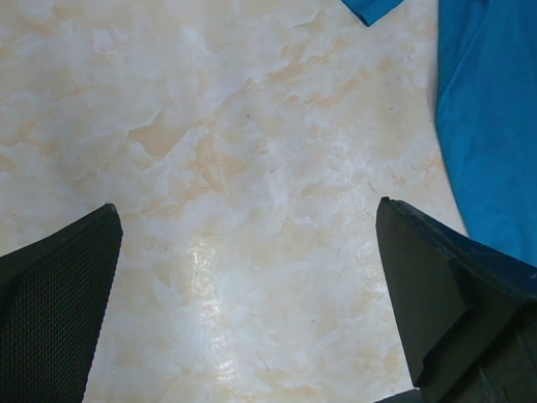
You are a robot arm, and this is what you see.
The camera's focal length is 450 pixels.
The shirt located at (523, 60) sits 34.5 centimeters from the gripper's fingertips.
